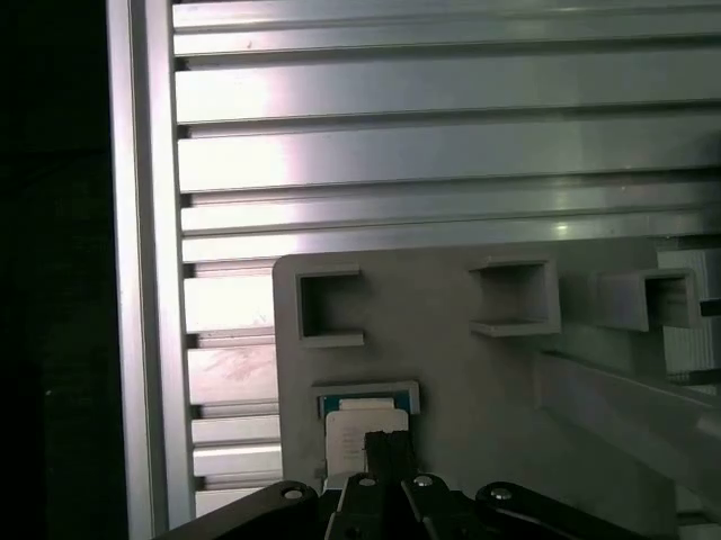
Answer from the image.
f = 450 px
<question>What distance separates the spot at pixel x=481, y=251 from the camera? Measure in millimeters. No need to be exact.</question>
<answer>249 millimeters.</answer>
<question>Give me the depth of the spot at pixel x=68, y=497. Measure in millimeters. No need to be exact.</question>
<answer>1057 millimeters.</answer>
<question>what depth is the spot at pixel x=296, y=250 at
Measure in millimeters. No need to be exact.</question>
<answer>254 millimeters.</answer>
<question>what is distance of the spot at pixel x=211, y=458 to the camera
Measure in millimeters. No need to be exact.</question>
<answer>249 millimeters.</answer>
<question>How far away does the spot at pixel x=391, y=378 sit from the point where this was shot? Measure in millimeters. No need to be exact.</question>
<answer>246 millimeters.</answer>
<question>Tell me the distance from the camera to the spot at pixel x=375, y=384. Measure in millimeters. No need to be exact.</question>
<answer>236 millimeters.</answer>
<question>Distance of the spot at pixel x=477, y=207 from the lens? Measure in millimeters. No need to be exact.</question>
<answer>257 millimeters.</answer>
